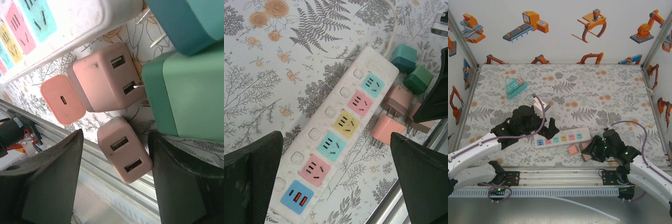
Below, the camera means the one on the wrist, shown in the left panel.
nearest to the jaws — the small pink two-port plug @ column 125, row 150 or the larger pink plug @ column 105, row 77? The small pink two-port plug
